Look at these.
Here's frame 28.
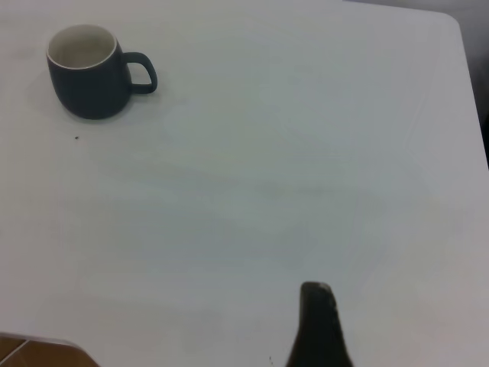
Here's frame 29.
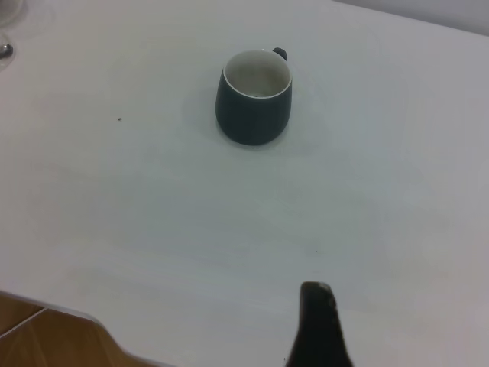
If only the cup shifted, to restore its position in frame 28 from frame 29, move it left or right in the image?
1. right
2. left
2

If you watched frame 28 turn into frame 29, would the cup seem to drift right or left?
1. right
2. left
1

